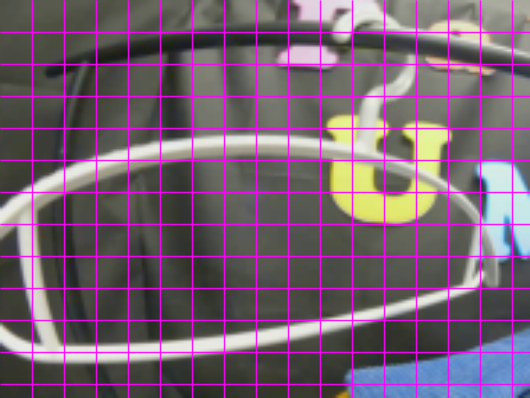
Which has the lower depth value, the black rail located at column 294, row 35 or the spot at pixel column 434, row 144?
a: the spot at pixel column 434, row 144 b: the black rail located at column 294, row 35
b
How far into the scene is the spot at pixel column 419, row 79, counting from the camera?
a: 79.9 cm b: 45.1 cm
a
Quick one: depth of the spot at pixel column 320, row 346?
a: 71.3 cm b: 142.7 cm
a
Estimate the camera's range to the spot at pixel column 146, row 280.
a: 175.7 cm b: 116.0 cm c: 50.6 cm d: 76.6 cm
d
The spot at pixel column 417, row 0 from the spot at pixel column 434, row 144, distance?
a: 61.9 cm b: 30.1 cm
a
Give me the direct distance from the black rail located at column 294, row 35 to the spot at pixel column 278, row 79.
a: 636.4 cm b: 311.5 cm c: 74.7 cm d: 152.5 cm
c
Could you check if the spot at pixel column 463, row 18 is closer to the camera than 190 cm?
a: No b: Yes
b
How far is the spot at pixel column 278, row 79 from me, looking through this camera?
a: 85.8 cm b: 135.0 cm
a
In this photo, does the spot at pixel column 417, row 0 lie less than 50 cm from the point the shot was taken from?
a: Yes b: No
b
